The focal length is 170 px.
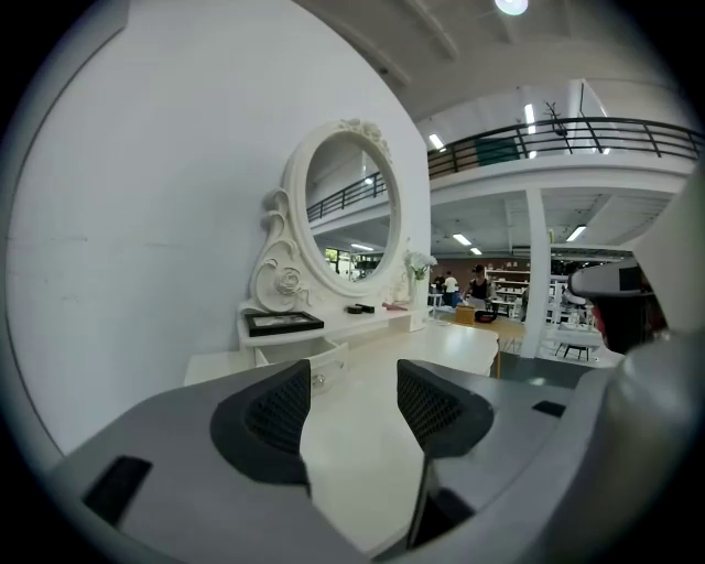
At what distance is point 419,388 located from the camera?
6.7 cm

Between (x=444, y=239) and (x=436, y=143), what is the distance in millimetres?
2586

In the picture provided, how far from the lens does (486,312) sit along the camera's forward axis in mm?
986

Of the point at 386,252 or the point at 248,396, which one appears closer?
the point at 248,396

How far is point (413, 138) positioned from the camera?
2.961 feet

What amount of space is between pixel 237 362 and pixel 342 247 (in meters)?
0.45

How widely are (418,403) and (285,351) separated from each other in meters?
0.30

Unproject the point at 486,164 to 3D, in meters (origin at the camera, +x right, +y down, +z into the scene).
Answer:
(2.262, -1.995, 2.076)

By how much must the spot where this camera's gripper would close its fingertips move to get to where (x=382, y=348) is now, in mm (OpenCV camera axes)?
(75, 153, 365)

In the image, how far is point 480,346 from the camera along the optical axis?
46.7cm

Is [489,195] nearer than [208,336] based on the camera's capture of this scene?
No

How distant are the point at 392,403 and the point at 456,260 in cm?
642.2

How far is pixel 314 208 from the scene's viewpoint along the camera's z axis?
47.7 centimetres

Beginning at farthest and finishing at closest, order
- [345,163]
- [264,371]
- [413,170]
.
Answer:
[413,170] → [345,163] → [264,371]

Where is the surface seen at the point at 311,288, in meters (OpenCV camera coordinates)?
(-0.124, 0.023, 0.463)

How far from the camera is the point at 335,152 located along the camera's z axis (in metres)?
0.51

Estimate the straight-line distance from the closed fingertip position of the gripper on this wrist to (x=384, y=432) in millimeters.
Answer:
171

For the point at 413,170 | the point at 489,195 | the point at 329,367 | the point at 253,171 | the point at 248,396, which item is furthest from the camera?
the point at 489,195

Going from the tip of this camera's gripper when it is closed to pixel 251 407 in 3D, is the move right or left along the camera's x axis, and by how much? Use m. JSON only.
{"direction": "left", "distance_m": 0.044}

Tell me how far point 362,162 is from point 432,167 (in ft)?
10.84

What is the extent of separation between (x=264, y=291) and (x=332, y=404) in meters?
0.29

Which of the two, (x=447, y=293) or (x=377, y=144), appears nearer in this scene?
(x=377, y=144)

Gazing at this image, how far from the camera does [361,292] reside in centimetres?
57.9

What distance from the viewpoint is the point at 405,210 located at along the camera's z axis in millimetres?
741

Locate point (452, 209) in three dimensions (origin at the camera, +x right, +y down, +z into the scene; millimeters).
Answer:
(1987, -1442, 2982)

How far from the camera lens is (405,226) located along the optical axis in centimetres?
74.4

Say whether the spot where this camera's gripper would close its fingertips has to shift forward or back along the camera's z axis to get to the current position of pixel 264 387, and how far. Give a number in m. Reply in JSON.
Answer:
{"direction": "back", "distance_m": 0.053}
